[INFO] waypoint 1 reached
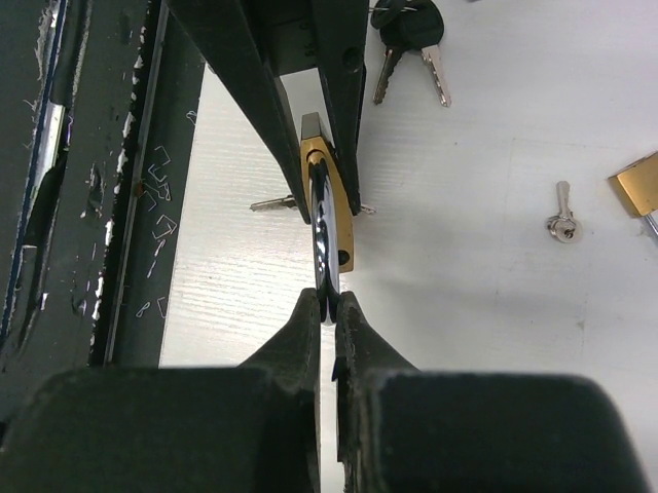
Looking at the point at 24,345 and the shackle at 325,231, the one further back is the point at 24,345.
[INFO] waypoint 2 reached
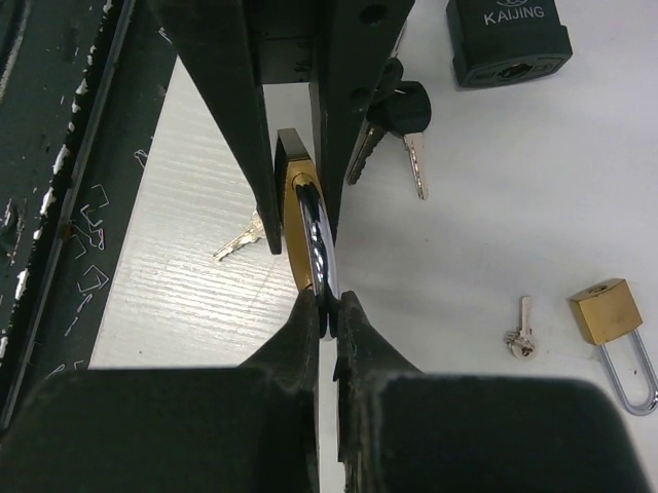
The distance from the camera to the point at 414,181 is 218 millimetres.
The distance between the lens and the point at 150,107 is 233 millimetres.
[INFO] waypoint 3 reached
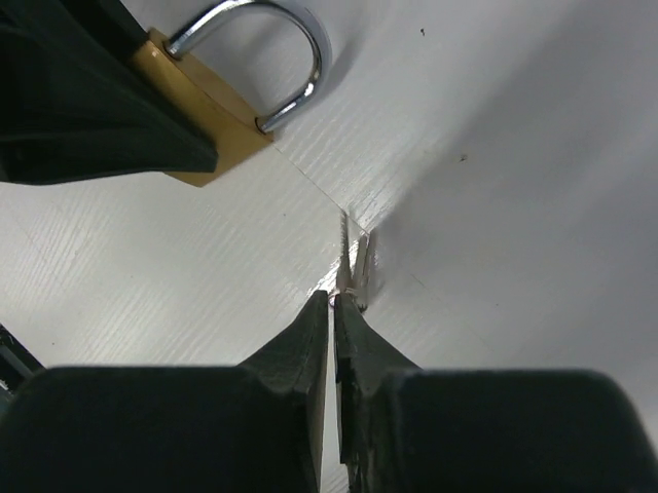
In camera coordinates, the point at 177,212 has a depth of 223 millimetres.
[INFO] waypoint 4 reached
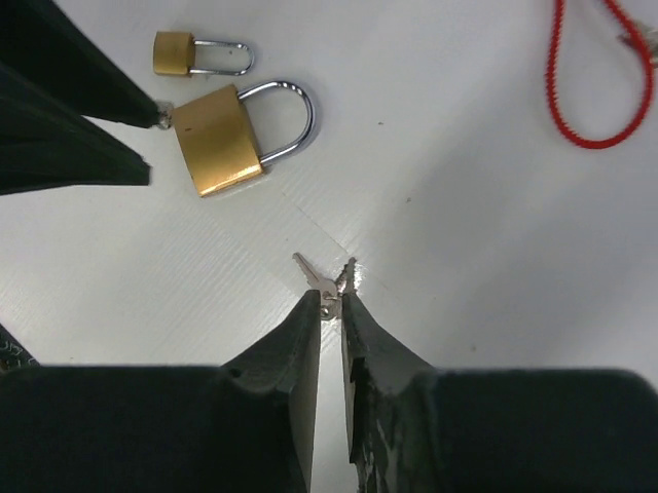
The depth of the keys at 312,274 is 288 millimetres.
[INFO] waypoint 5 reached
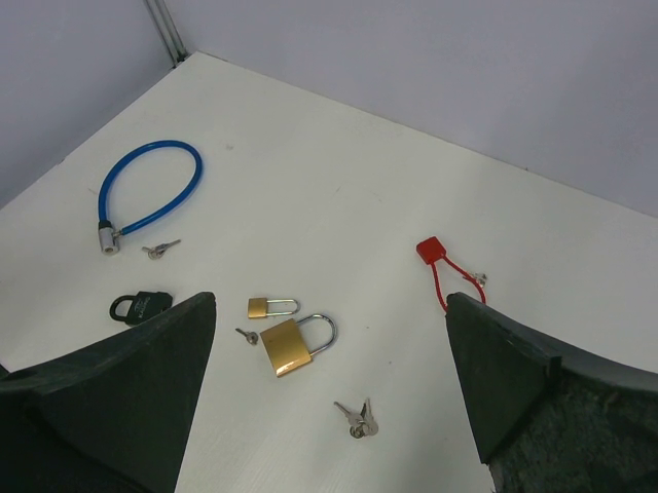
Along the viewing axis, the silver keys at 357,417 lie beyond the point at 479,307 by 373 millimetres.
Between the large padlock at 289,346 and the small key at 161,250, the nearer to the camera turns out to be the large padlock.
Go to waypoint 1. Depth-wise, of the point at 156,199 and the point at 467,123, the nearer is the point at 467,123.
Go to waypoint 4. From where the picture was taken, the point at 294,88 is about 282 millimetres away.
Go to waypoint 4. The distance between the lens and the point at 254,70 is 288 millimetres.
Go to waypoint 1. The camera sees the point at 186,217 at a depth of 248 millimetres.
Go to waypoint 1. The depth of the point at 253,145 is 247 millimetres.
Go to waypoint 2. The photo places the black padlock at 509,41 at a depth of 192 millimetres.
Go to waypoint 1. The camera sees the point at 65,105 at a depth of 262 millimetres.
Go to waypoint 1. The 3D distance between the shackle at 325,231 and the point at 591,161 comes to 177 millimetres.
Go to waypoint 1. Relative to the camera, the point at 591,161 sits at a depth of 223 millimetres.
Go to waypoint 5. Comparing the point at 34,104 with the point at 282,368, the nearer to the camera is the point at 282,368.
